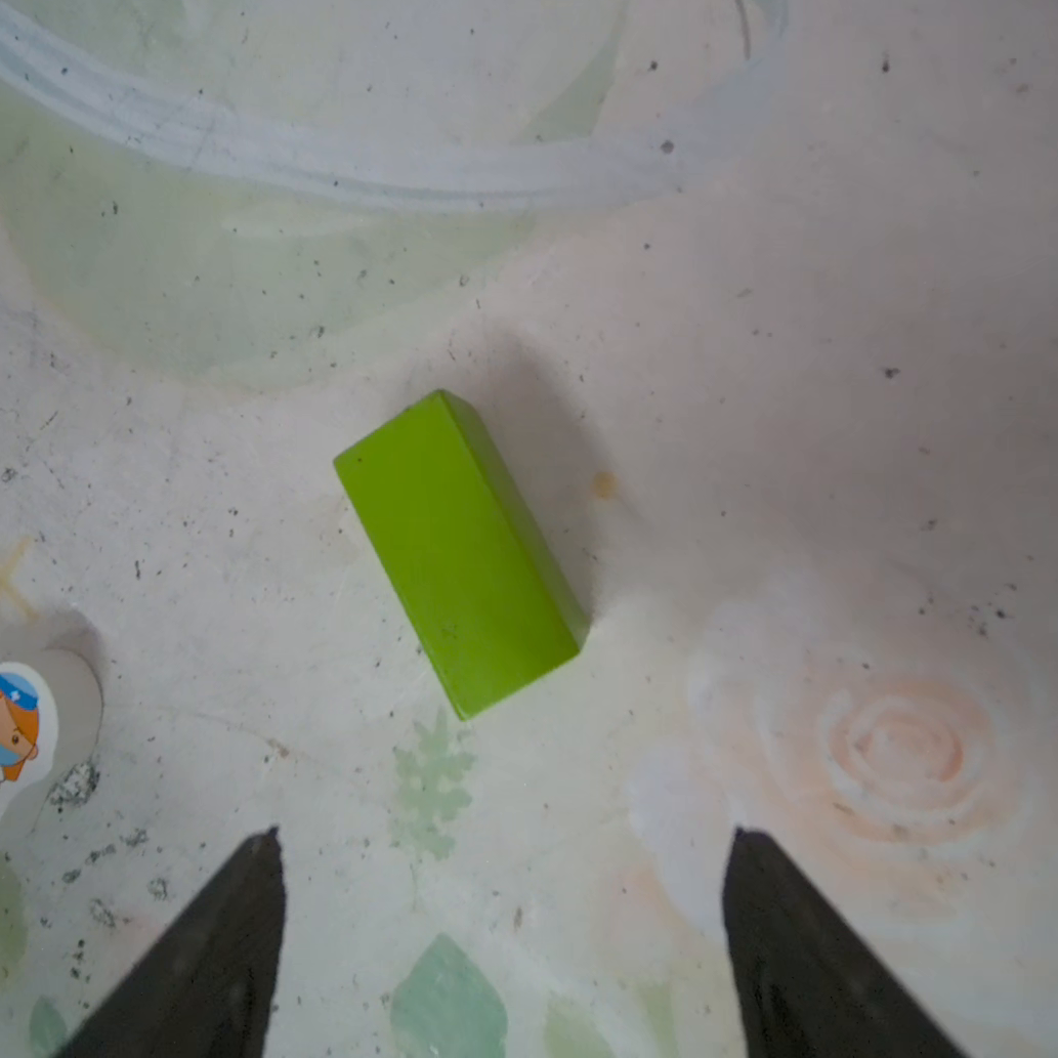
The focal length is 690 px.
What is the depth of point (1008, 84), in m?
0.15
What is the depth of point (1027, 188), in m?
0.15
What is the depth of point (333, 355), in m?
0.18
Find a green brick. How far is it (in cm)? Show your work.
Position in the image: (459, 552)
Edge pixels: (390, 421), (531, 682)
Span in the image = sqrt((531 - 390)**2 + (682 - 421)**2) = 297 px
Real span ~ 6.0 cm
Distance = focal length * real span / span in the image = 690 * 6.0 / 297 = 13.9 cm
